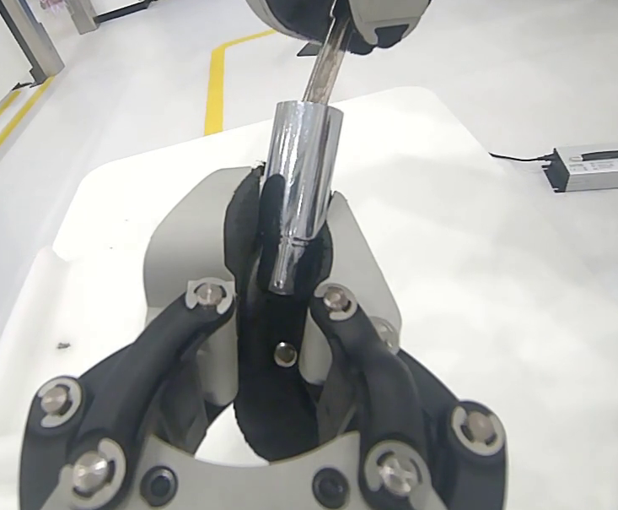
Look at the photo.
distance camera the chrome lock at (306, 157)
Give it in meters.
Approx. 0.11 m.
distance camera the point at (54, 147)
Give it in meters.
Approx. 2.21 m.
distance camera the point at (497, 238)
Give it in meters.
Approx. 0.42 m.
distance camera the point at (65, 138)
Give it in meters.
Approx. 2.25 m.
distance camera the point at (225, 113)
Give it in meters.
Approx. 2.03 m.
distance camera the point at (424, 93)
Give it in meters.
Approx. 0.62 m.
